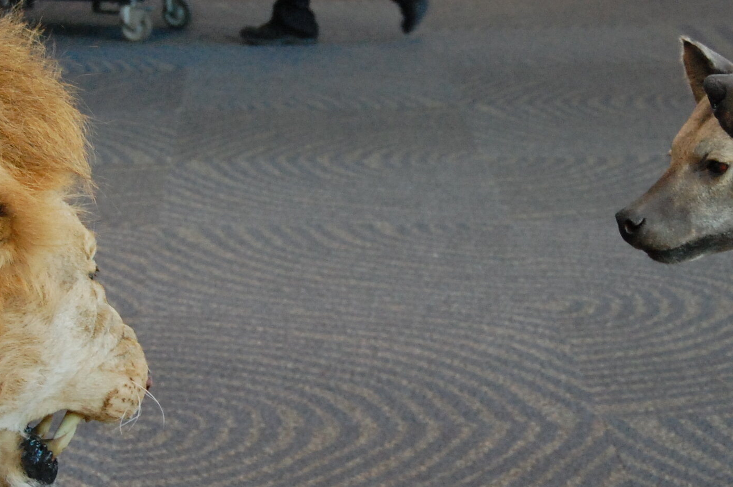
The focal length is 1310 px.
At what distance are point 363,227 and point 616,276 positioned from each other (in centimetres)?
102

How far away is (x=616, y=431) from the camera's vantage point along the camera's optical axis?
136 inches

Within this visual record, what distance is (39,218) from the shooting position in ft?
5.57

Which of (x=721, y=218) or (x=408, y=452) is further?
(x=408, y=452)

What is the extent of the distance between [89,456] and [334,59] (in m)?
4.38

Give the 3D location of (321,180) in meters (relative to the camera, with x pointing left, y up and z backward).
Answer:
(0.19, 0.26, -5.53)

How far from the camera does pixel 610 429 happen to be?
11.4ft

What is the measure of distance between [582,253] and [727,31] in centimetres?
328

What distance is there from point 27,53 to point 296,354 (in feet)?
7.20

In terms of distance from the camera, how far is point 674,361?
12.7 feet

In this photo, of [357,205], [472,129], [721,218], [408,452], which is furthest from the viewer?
[472,129]

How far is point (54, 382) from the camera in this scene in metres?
1.92

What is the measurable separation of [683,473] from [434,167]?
263cm

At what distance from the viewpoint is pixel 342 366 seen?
3.89 metres

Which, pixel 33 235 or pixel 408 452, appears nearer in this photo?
pixel 33 235

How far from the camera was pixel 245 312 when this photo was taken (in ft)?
14.0

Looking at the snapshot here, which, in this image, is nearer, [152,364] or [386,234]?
[152,364]

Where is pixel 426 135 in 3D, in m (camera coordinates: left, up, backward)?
(-0.28, 0.50, -6.11)

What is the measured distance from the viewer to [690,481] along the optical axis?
126 inches

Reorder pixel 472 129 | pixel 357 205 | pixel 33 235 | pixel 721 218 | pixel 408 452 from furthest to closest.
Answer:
pixel 472 129
pixel 357 205
pixel 408 452
pixel 721 218
pixel 33 235

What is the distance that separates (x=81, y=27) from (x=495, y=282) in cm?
463

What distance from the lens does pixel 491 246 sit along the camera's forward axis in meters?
4.78

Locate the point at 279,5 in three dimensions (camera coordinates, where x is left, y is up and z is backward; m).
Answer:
(0.51, 1.40, -7.75)
